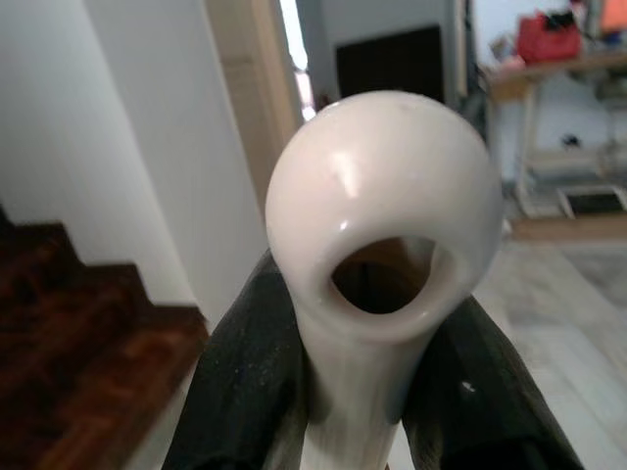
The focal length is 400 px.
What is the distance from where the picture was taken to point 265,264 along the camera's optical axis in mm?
72

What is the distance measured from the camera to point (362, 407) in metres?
0.068

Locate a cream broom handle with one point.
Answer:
(381, 195)

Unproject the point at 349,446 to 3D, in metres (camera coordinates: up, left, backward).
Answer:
(-0.042, -0.006, -0.079)

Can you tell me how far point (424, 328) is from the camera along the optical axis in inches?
2.23

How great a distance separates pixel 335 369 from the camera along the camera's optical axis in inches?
2.42

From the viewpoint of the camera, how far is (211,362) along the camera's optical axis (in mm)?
60

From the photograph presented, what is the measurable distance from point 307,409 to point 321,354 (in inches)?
0.59

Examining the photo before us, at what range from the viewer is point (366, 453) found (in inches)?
3.24

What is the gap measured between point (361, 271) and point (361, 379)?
0.017 m

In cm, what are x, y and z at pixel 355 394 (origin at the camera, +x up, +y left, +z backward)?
(-2.6, -0.6, -6.5)

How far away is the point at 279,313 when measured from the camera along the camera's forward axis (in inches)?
2.50

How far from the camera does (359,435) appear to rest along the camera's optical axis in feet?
0.248
